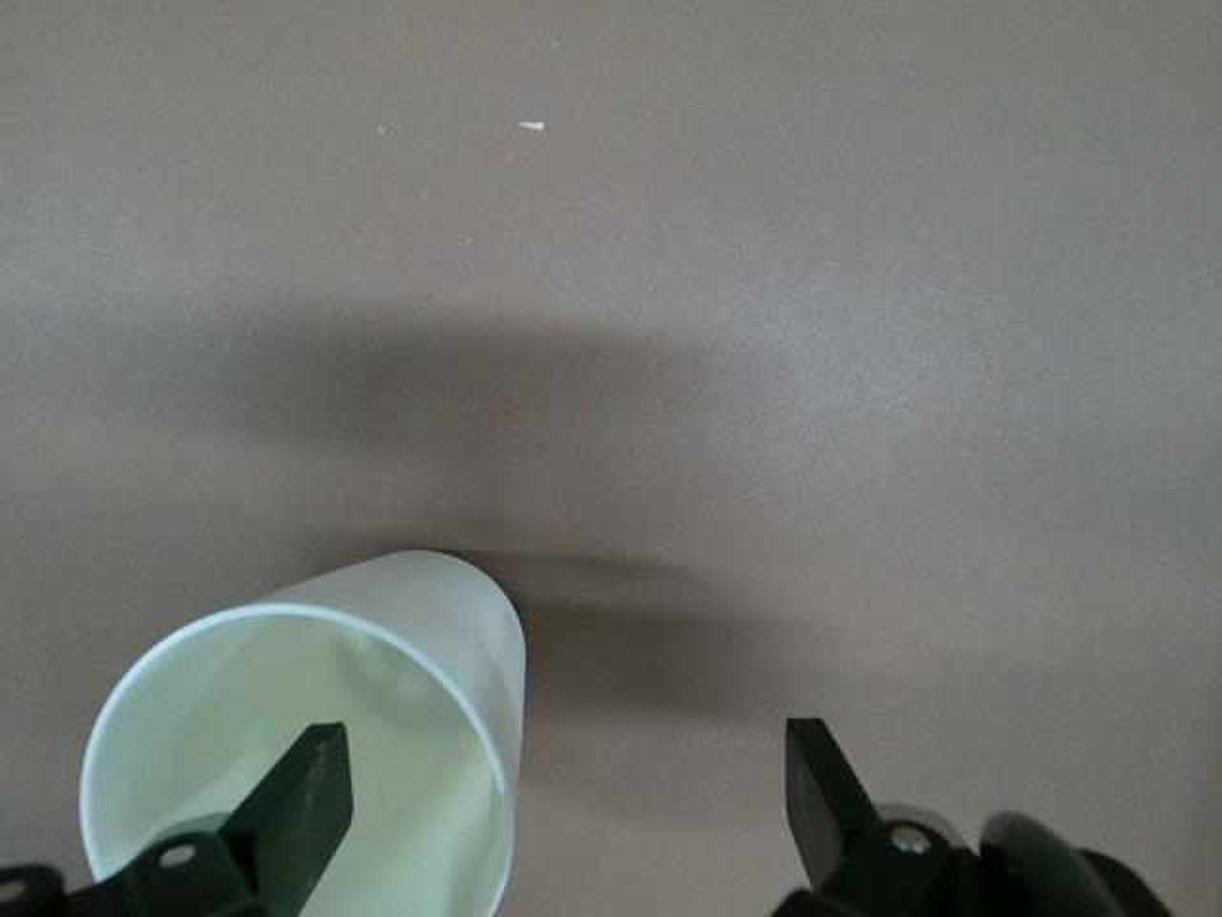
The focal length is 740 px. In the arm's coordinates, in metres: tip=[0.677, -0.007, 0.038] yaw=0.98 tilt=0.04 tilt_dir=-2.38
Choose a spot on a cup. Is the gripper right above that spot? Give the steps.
Cup: pixel (396, 682)
Going straight down, the gripper lands at: (580, 666)
Offset right in the picture ~ -0.051 m
Offset up in the picture ~ -0.005 m
Picture right, in the arm's axes = (cos(yaw), sin(yaw)) = (cos(0.98), sin(0.98)) = (0.557, 0.830)
Picture up, in the arm's axes = (-sin(yaw), cos(yaw)) = (-0.830, 0.557)
Move = offset right * picture right + offset up * picture up = -0.051 * (0.557, 0.830) + (-0.005) * (-0.830, 0.557) = (-0.024, -0.045) m
New position = tip + move = (0.677, -0.007) + (-0.024, -0.045) = (0.653, -0.052) m
Distance to move = sqrt((-0.024)**2 + (-0.045)**2) = 0.051 m
Lined up (within 0.02 m)? 0.051 >= 0.02, so no
